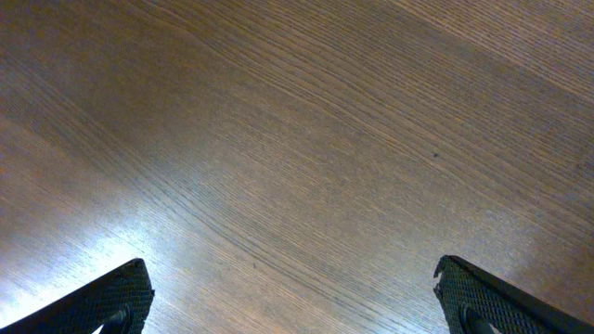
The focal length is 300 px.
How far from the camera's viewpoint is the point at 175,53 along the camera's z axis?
294 millimetres

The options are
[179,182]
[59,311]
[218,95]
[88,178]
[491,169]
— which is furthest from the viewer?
[88,178]

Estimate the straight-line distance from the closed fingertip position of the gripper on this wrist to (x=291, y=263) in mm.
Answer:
220

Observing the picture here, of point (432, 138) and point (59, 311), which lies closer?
point (59, 311)

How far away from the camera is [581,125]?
0.239 metres

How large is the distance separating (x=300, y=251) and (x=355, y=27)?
0.706 feet

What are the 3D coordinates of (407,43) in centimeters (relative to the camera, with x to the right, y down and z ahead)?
(9.3, -10.6, 25.4)

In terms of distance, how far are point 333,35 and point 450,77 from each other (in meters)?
0.106

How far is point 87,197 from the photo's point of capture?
341 millimetres

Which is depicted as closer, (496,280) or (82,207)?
(496,280)

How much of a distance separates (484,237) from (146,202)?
1.107ft

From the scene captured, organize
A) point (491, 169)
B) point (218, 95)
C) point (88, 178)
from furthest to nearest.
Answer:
point (88, 178) → point (218, 95) → point (491, 169)

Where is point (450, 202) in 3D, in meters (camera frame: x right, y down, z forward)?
(0.136, 0.031, 0.267)

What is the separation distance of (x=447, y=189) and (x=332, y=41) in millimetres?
166

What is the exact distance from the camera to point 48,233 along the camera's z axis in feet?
1.180

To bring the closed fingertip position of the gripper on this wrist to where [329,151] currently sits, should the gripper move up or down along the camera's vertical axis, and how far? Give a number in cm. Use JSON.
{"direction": "up", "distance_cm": 4.8}

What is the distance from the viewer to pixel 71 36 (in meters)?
0.313

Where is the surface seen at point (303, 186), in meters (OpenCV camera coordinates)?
(0.006, 0.018, 0.291)

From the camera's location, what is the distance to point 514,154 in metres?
0.252

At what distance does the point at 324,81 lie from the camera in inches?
10.70

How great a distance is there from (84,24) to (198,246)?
259 millimetres

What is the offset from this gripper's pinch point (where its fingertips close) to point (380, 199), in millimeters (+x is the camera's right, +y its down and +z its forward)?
(78, -5, 183)

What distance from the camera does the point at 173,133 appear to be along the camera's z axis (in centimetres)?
30.8

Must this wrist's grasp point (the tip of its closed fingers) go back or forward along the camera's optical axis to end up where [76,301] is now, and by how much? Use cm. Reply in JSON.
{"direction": "back", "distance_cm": 2.9}

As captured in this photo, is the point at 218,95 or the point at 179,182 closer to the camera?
the point at 218,95

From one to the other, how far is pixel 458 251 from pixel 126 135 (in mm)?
350

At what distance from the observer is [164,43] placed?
11.61 inches
